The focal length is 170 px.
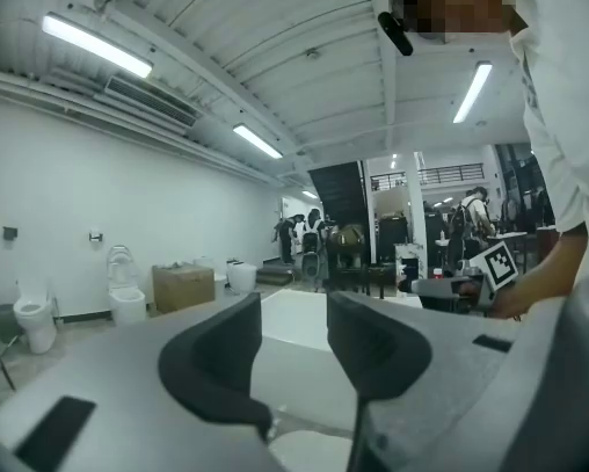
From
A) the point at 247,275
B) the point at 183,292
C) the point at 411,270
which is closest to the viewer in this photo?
the point at 183,292

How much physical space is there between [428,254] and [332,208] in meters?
2.770

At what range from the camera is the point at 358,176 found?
4057mm

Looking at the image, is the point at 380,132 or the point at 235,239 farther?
the point at 235,239

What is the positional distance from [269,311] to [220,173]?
10.445 ft

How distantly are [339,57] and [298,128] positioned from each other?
4.706 feet

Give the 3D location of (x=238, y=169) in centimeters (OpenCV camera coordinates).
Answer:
(-120.8, -139.2, 345.4)

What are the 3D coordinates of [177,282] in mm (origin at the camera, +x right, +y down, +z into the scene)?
(-1420, 608, 1929)

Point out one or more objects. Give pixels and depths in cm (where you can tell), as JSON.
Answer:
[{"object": "mat", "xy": [307, 460]}, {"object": "bathtub", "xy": [292, 317], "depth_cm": 109.0}]

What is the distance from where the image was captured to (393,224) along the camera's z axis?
3282mm

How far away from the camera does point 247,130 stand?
2.063 m

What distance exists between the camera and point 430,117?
82.69 inches

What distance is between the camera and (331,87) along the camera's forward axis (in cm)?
169.8

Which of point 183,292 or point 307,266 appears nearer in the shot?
point 183,292

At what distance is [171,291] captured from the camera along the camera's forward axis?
197.2cm

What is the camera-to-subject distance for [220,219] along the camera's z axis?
3.470 metres

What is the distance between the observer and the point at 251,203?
4278mm

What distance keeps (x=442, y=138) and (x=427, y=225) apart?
1936 mm
